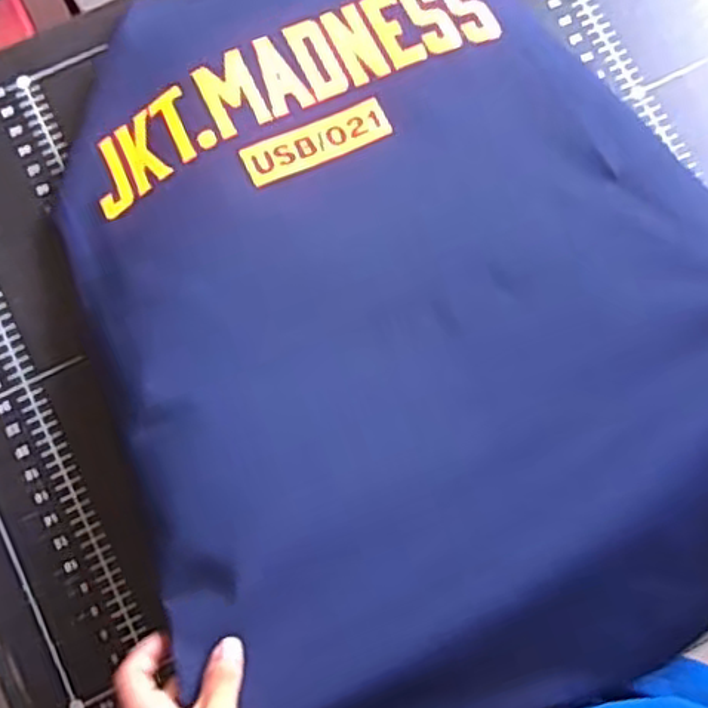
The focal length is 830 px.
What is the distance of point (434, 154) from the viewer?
2.167ft

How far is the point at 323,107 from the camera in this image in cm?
69.5

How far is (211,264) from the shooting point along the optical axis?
2.098 feet

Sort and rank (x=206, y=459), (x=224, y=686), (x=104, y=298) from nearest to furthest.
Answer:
(x=224, y=686)
(x=206, y=459)
(x=104, y=298)

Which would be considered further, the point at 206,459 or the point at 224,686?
the point at 206,459

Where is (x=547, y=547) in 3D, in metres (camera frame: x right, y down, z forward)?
(0.134, 0.133, 0.559)

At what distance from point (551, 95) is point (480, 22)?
9.4 centimetres

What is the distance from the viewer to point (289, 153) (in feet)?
2.232

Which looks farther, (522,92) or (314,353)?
(522,92)

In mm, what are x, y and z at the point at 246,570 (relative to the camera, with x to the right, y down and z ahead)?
(-70, 143, 549)

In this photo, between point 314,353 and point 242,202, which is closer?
point 314,353

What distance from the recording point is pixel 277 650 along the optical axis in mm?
535

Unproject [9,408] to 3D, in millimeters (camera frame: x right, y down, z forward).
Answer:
(-282, 45, 708)

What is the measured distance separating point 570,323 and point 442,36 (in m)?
0.285

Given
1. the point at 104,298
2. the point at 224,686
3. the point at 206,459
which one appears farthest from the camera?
the point at 104,298

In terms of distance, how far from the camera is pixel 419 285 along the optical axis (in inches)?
23.90

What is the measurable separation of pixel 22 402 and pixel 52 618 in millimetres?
177

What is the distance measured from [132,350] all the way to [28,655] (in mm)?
258

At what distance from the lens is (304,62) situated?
0.708 metres

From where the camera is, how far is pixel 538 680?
549 mm

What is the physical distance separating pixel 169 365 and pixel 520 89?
1.151 ft

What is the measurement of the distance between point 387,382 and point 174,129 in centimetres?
29.0

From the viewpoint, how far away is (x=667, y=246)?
0.582 meters
